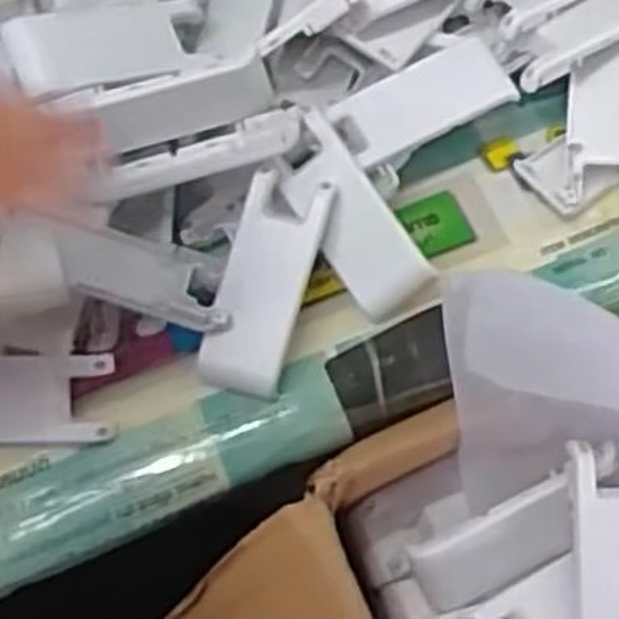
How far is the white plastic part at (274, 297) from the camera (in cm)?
45.9
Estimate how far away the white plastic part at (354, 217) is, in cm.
47.0
